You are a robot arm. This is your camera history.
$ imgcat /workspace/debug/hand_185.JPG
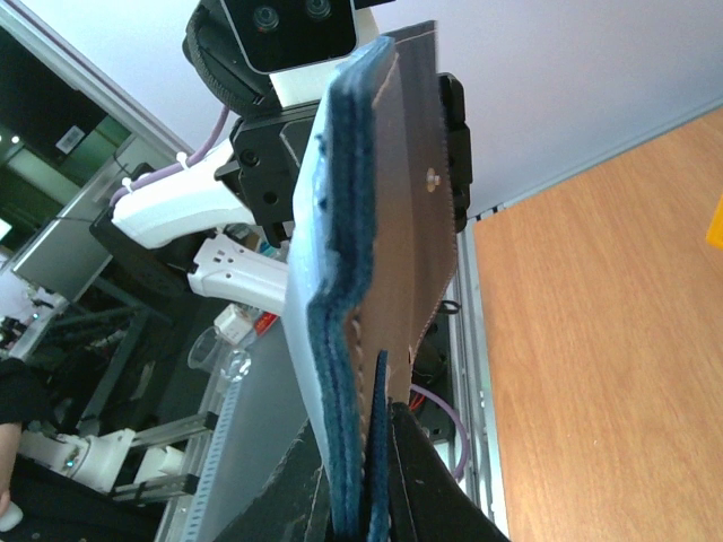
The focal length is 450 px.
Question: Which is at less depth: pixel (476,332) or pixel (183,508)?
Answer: Pixel (476,332)

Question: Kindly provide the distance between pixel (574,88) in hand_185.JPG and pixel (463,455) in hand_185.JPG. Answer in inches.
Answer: 20 inches

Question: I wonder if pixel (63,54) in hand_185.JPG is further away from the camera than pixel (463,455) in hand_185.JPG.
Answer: Yes

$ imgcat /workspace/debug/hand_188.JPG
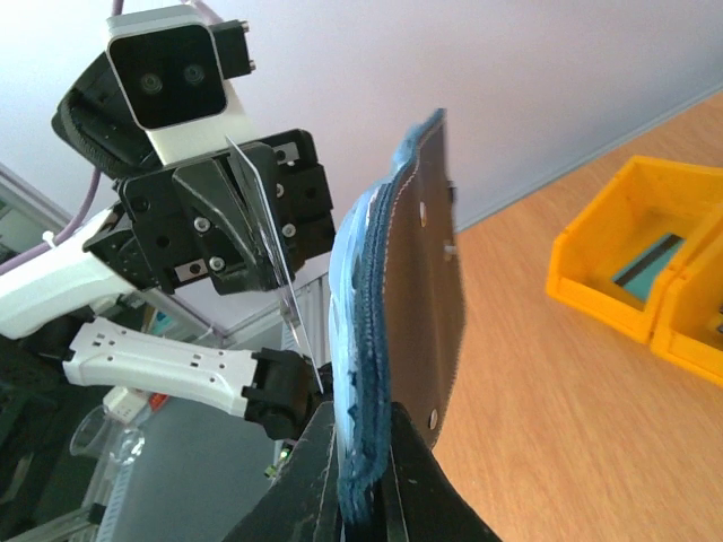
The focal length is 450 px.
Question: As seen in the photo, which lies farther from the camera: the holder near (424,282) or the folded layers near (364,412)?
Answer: The holder

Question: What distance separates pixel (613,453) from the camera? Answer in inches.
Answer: 16 inches

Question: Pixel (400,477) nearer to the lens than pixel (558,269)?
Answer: Yes

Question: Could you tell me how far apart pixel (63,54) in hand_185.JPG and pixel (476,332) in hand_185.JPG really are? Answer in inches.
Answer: 27 inches

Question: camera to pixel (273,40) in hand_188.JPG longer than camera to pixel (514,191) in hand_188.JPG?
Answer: No

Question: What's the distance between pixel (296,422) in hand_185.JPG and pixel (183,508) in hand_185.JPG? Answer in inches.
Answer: 11 inches

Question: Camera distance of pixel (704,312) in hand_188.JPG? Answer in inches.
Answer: 16 inches

